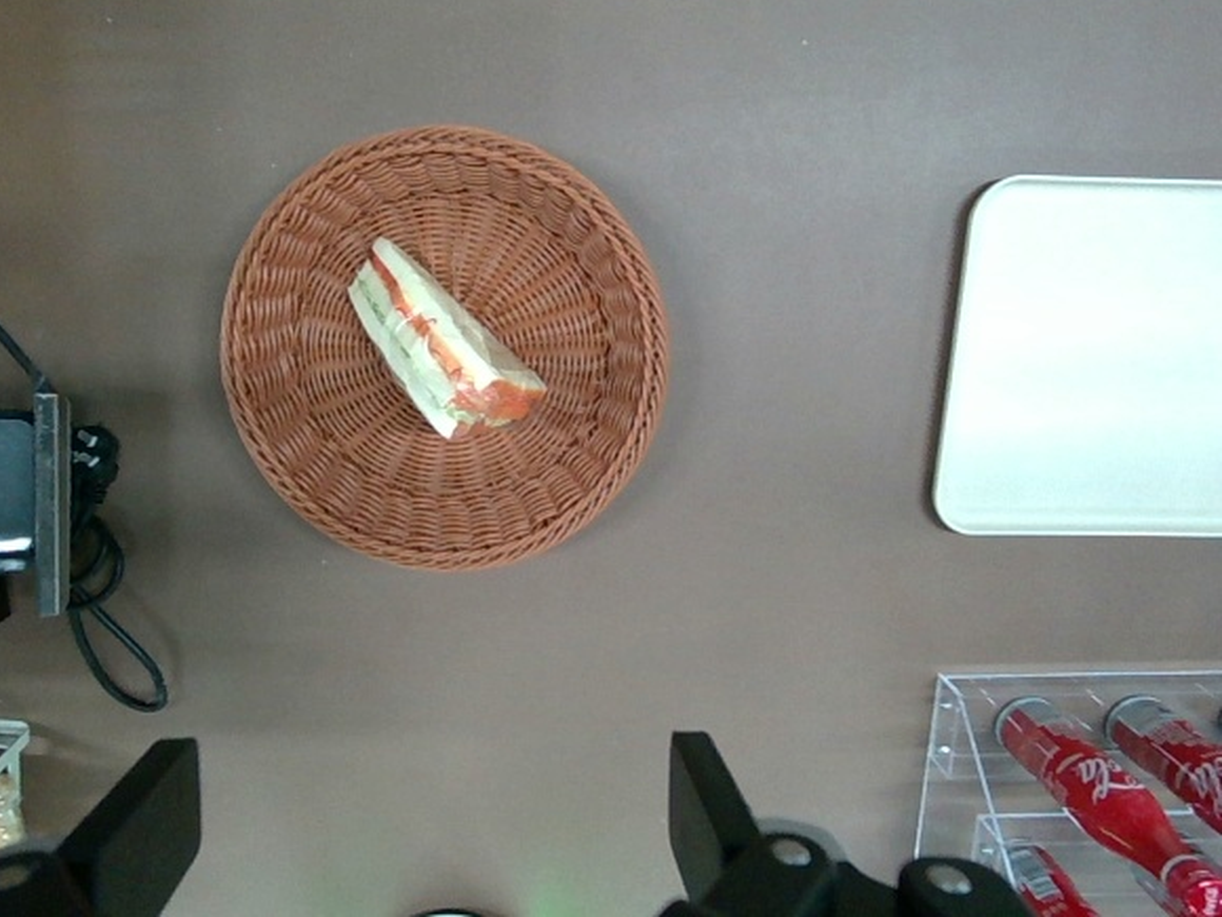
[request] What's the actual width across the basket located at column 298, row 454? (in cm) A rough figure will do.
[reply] 29
